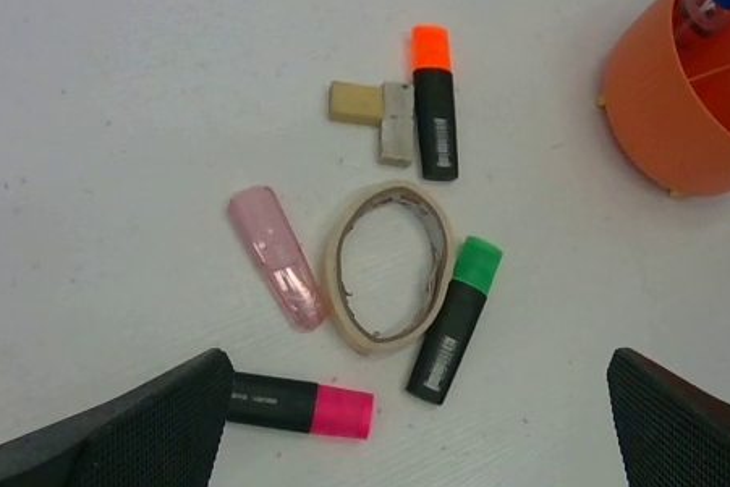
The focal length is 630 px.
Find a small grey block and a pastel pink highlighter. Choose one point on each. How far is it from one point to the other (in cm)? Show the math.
Small grey block: at (398, 96), depth: about 40.2 cm
Pastel pink highlighter: at (254, 212), depth: about 35.0 cm
Offset in the image plane: about 11.1 cm
Depth offset = 40.2 - 35.0 = 5.2 cm
Total distance = sqrt(offset in the image plane^2 + depth offset^2) = sqrt(11.1^2 + 5.2^2) = 12.3 cm
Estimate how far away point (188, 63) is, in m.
0.368
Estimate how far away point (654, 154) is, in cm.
43.4
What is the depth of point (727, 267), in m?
0.486
